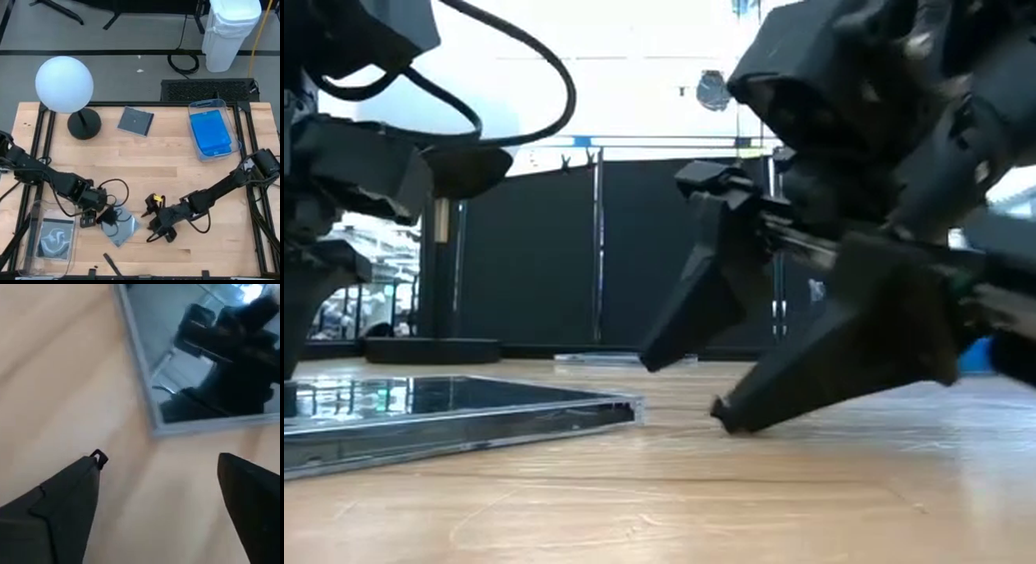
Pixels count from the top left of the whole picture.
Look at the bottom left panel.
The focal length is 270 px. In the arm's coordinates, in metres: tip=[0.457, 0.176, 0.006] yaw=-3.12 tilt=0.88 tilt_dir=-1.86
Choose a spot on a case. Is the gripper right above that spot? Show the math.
Case: pixel (230, 346)
Spot straight below the gripper: (152, 467)
Gap right in the image ≈ 0.053 m
Gap up in the image ≈ 0.080 m
Image right, in the arm's axes = (cos(yaw), sin(yaw)) = (cos(-3.12), sin(-3.12)) = (-1.000, -0.022)
Image up, in the arm's axes = (-sin(yaw), cos(yaw)) = (0.022, -1.000)
Move = gap right * image right + gap up * image up = 0.053 * (-1.000, -0.022) + 0.080 * (0.022, -1.000) = (-0.051, -0.081) m
New position = tip + move = (0.457, 0.176) + (-0.051, -0.081) = (0.406, 0.095) m
Length of the move = sqrt((-0.051)^2 + (-0.081)^2) = 0.096 m
Lined up (within 0.02 m)? 0.096 >= 0.02, so no
